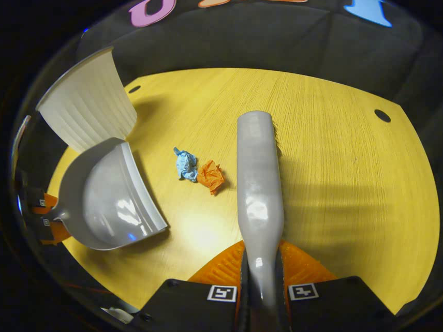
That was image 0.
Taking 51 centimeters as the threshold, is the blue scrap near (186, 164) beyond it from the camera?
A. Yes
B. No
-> B
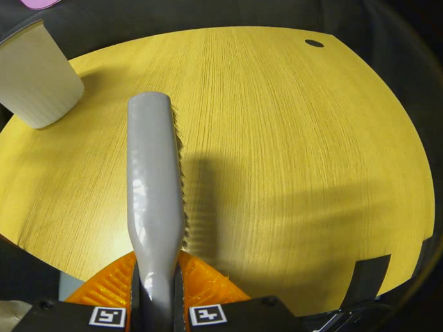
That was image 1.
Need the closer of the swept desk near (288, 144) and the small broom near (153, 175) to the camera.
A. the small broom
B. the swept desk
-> A
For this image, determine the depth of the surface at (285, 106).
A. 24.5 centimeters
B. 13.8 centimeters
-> A
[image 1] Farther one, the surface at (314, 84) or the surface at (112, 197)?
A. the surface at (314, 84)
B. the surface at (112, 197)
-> A
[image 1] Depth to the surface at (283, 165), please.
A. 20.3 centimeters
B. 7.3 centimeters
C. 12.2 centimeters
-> A
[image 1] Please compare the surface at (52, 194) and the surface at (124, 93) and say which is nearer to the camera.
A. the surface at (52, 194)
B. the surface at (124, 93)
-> A
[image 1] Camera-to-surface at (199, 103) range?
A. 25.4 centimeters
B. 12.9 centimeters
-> A
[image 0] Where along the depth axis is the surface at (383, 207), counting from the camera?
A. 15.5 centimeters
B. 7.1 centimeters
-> A
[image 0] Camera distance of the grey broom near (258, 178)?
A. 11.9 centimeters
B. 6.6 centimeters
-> A
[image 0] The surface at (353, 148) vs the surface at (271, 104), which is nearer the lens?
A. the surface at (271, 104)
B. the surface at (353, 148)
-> B
